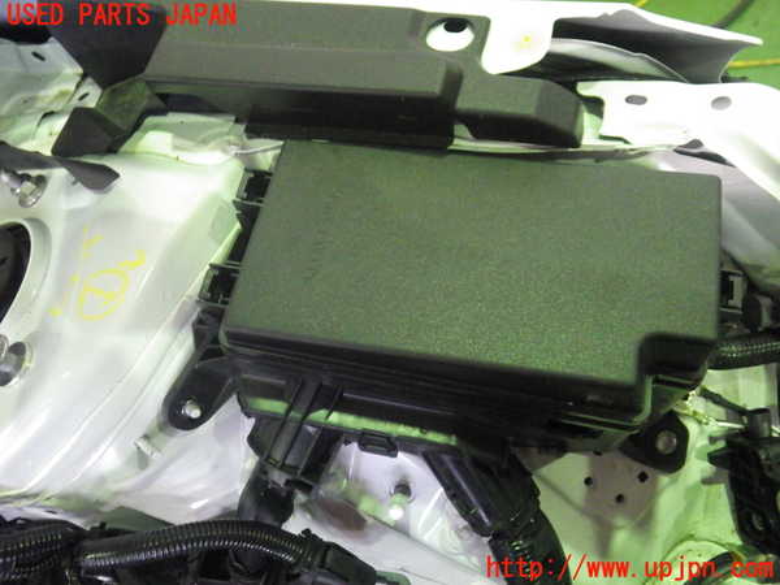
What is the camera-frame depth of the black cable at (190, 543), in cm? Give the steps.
Opposite edges: (80, 549), (302, 540)
True size across the line of sight ≈ 15.9 cm
Apparent size = √((302 − 80)² + (549 − 540)²) = 222 px
Focal length ≈ 700 px
Distance from the camera = focal length × true size / apparent size = 700 × 15.9 / 222 = 50.1 cm
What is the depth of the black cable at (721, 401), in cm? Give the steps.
Opposite edges: (699, 389), (748, 414)
True size across the line of sight ≈ 3.7 cm
Apparent size = √((748 − 699)² + (414 − 389)²) = 55 px
Distance from the camera = focal length × true size / apparent size = 700 × 3.7 / 55 = 47.1 cm
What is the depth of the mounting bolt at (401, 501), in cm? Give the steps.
Opposite edges: (405, 479), (394, 522)
True size across the line of sight ≈ 3.3 cm
Apparent size = √((405 − 394)² + (522 − 479)²) = 44 px
Distance from the camera = focal length × true size / apparent size = 700 × 3.3 / 44 = 52.5 cm
